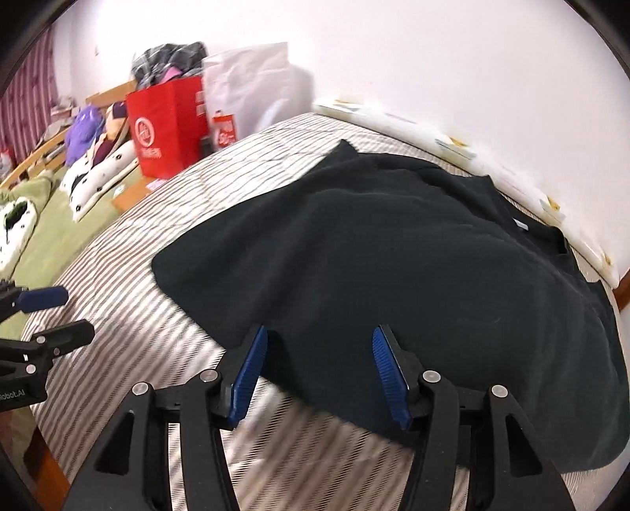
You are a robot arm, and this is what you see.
Q1. I need to know: is pixel (x=286, y=350) over 0.07 m from the camera? Return a boolean.
A1. true

Q2. If I'm looking through this camera, how far away is pixel (x=341, y=340)?
A2. approx. 0.136 m

Q3. Could you figure out which of pixel (x=138, y=232) and pixel (x=217, y=340) is farther away?
A3. pixel (x=138, y=232)

Q4. Range to pixel (x=407, y=332)?
A4. approx. 0.138 m

Q5. Pixel (x=338, y=168) or pixel (x=190, y=231): which one is farther away from the camera?
A5. pixel (x=338, y=168)

Q6. How long would a straight line from pixel (x=190, y=231) to pixel (x=407, y=332) be?
A6. approx. 0.179 m

